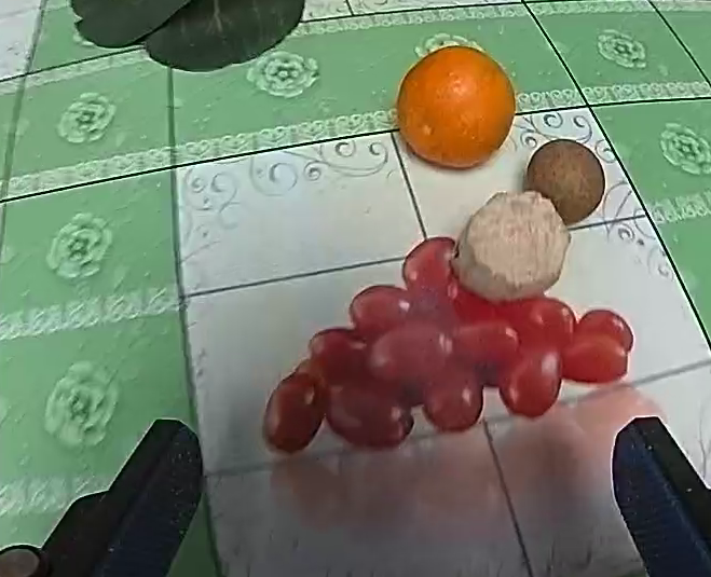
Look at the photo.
Seen from the camera, the orange at (455, 106) lies at a depth of 0.17 meters.
Measured from the camera, the farther of point (585, 516) and the brown round fruit at (565, 181) is the brown round fruit at (565, 181).
From the look of it, point (401, 411) is 0.16 meters from the camera.
